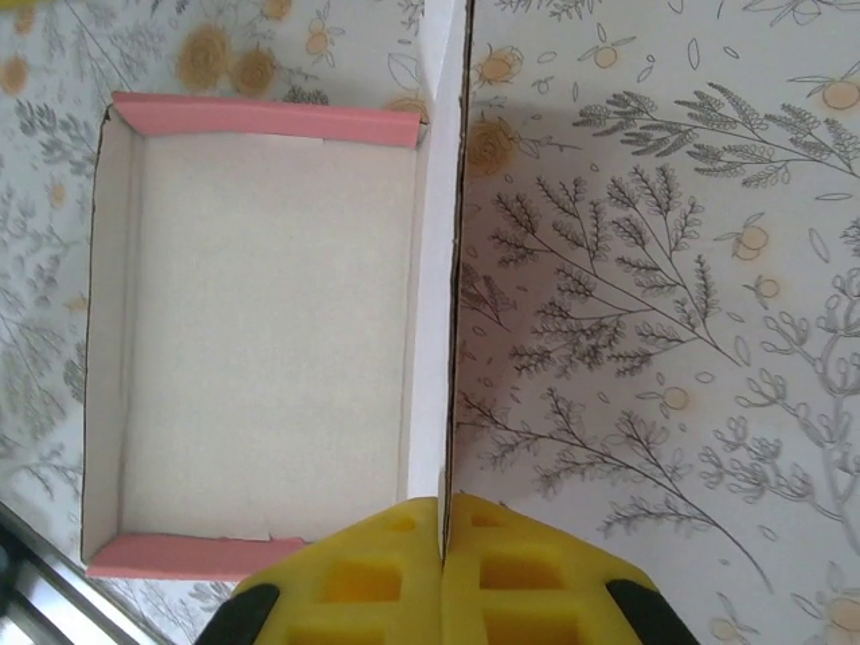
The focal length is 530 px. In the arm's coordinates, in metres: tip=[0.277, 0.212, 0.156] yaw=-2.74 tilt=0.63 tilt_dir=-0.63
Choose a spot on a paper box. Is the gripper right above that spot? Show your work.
Paper box: at (257, 337)
Going straight down, the gripper lands at: (553, 430)
Gap right in the picture ≈ -0.132 m
Gap up in the picture ≈ 0.043 m
Picture right, in the arm's axes = (cos(yaw), sin(yaw)) = (cos(-2.74), sin(-2.74)) = (-0.920, -0.391)
Picture up, in the arm's axes = (-sin(yaw), cos(yaw)) = (0.391, -0.920)
Move = gap right × picture right + gap up × picture up = -0.132 × (-0.920, -0.391) + 0.043 × (0.391, -0.920) = (0.138, 0.012) m
Target = tip + move = (0.277, 0.212) + (0.138, 0.012) = (0.415, 0.224) m
Length of the move = √(0.138² + 0.012²) = 0.139 m
Lined up (within 0.02 m)? 0.139 ≥ 0.02, so no
